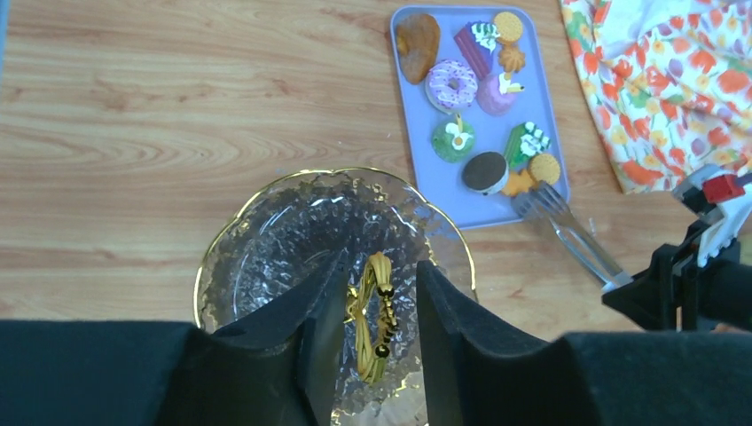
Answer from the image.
The left/right gap between the gripper fingers and the purple donut near (450, 79) measures 8.2 centimeters to the right.
Relative to the jaws, the side-to-side position of the dark round biscuit near (484, 170) is 12.3 centimeters to the right.
To bring the tool in line with the top plate near (476, 210), nudge it right.
The gripper's remaining advance to be level with the top plate near (476, 210) is 25.2 centimeters.
